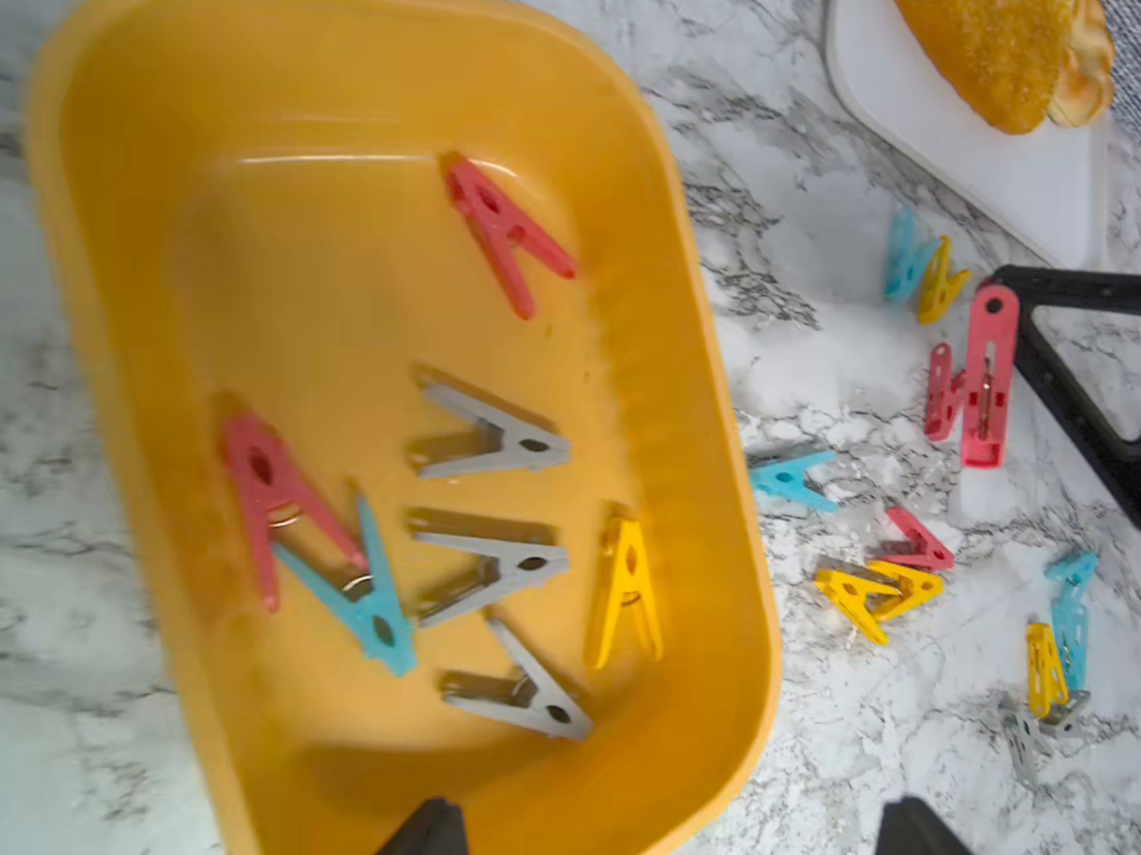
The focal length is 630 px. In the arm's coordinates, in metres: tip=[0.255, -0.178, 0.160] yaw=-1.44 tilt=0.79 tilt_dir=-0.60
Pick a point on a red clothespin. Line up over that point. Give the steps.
Red clothespin: pixel (501, 224)
Spot straight below the gripper: (422, 663)
Offset right in the image ≈ 0.021 m
Offset up in the image ≈ 0.145 m
Image right, in the arm's axes = (cos(yaw), sin(yaw)) = (cos(-1.44), sin(-1.44)) = (0.130, -0.991)
Image up, in the arm's axes = (-sin(yaw), cos(yaw)) = (0.991, 0.130)
Move = offset right * image right + offset up * image up = 0.021 * (0.130, -0.991) + 0.145 * (0.991, 0.130) = (0.146, -0.002) m
Goal = tip + move = (0.255, -0.178) + (0.146, -0.002) = (0.401, -0.180) m
Length of the move = sqrt(0.146^2 + (-0.002)^2) = 0.146 m
Lined up before moving (within 0.02 m)? 0.146 >= 0.02, so no
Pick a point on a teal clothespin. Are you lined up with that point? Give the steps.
Teal clothespin: pixel (370, 618)
Spot straight below the gripper: (422, 663)
Offset right in the image ≈ -0.018 m
Offset up in the image ≈ 0.015 m
Image right, in the arm's axes = (cos(yaw), sin(yaw)) = (cos(-1.44), sin(-1.44)) = (0.130, -0.991)
Image up, in the arm's axes = (-sin(yaw), cos(yaw)) = (0.991, 0.130)
Move = offset right * image right + offset up * image up = -0.018 * (0.130, -0.991) + 0.015 * (0.991, 0.130) = (0.013, 0.020) m
Goal = tip + move = (0.255, -0.178) + (0.013, 0.020) = (0.268, -0.158) m
Length of the move = sqrt(0.013^2 + 0.020^2) = 0.024 m
Lined up (within 0.02 m)? 0.024 >= 0.02, so no
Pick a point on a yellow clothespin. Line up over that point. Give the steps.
Yellow clothespin: pixel (844, 591)
Spot straight below the gripper: (422, 663)
Offset right in the image ≈ 0.197 m
Offset up in the image ≈ 0.012 m
Image right, in the arm's axes = (cos(yaw), sin(yaw)) = (cos(-1.44), sin(-1.44)) = (0.130, -0.991)
Image up, in the arm's axes = (-sin(yaw), cos(yaw)) = (0.991, 0.130)
Move = offset right * image right + offset up * image up = 0.197 * (0.130, -0.991) + 0.012 * (0.991, 0.130) = (0.038, -0.194) m
Goal = tip + move = (0.255, -0.178) + (0.038, -0.194) = (0.293, -0.372) m
Length of the move = sqrt(0.038^2 + (-0.194)^2) = 0.198 m
Lined up before moving (within 0.02 m)? 0.198 >= 0.02, so no
